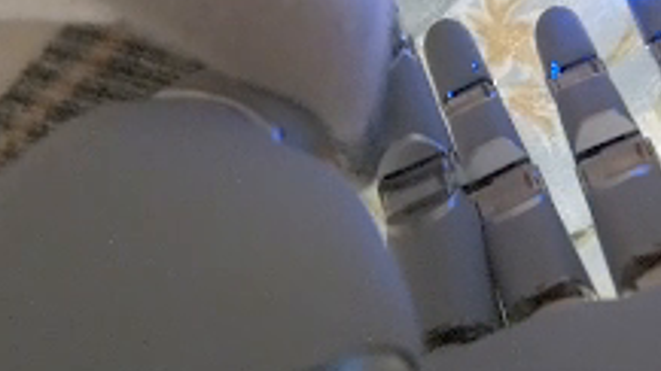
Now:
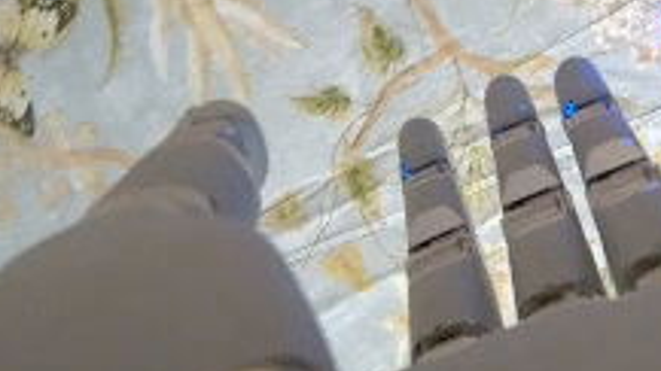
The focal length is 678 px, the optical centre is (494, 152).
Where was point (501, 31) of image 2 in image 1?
out of view
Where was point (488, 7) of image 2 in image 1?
out of view
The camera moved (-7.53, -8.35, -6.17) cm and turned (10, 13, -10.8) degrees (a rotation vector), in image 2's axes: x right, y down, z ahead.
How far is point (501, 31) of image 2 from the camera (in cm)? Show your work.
Match in image 1: out of view, so can't triangulate
Estimated depth ≈ 45.4 cm
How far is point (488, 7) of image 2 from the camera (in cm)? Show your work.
Match in image 1: out of view, so can't triangulate
Estimated depth ≈ 45.1 cm
